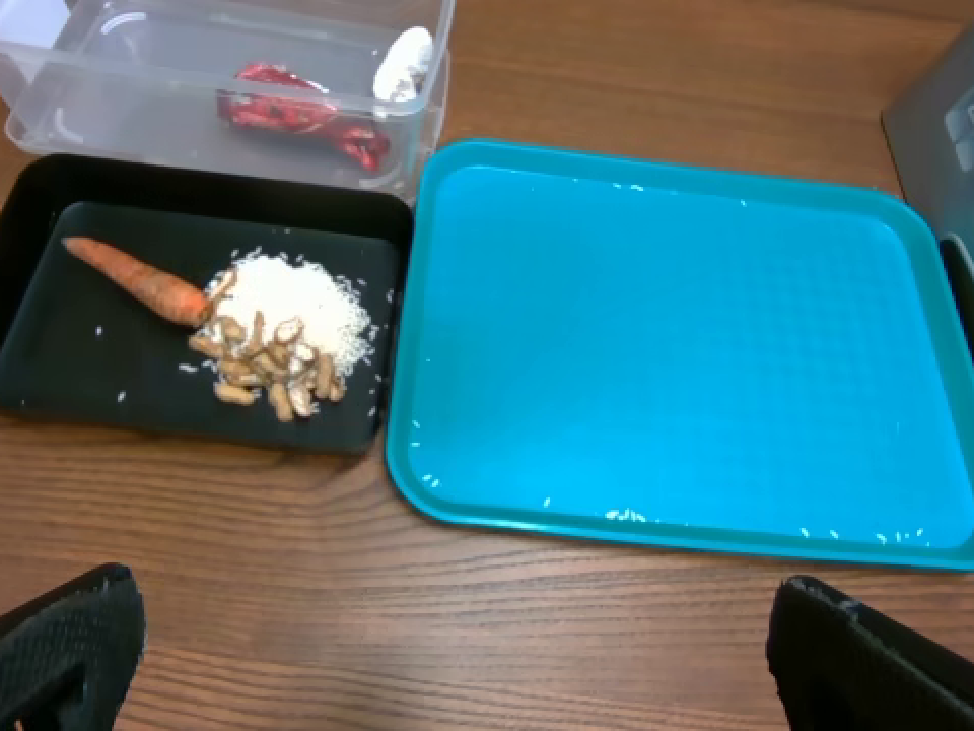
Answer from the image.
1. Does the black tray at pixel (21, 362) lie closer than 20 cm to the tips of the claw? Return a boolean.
false
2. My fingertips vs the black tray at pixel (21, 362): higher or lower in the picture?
lower
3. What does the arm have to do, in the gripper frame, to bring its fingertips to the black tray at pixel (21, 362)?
left: 28.1 cm; down: 11.0 cm; forward: 30.6 cm
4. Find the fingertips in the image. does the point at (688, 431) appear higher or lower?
higher
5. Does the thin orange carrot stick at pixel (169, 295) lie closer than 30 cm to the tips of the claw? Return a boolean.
false
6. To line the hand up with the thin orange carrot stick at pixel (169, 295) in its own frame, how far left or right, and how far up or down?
left: 18.7 cm; down: 7.3 cm
